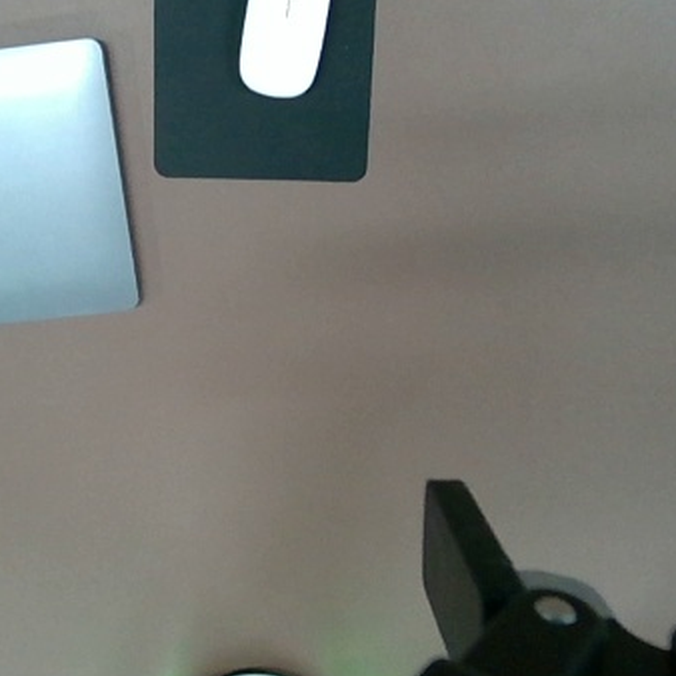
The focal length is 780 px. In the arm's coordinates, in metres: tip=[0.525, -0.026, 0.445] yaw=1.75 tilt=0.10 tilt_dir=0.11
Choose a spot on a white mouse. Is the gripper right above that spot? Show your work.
White mouse: pixel (285, 27)
Spot straight below the gripper: (235, 196)
Gap right in the image ≈ 0.039 m
Gap up in the image ≈ 0.127 m
Image right, in the arm's axes = (cos(yaw), sin(yaw)) = (cos(1.75), sin(1.75)) = (-0.178, 0.984)
Image up, in the arm's axes = (-sin(yaw), cos(yaw)) = (-0.984, -0.178)
Move = gap right × image right + gap up × image up = 0.039 × (-0.178, 0.984) + 0.127 × (-0.984, -0.178) = (-0.132, 0.016) m
Target = tip + move = (0.525, -0.026) + (-0.132, 0.016) = (0.393, -0.010) m
Distance to move = √((-0.132)² + 0.016²) = 0.133 m
Lined up (within 0.02 m)? 0.133 ≥ 0.02, so no
